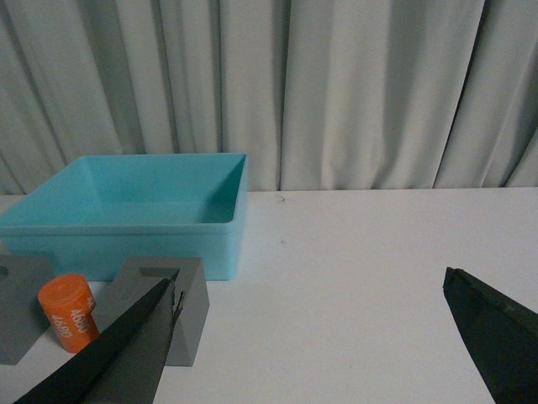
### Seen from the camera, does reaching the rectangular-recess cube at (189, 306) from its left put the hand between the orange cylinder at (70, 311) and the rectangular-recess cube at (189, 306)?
Yes

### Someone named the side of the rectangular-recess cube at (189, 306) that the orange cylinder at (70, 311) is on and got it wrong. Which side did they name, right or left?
Right

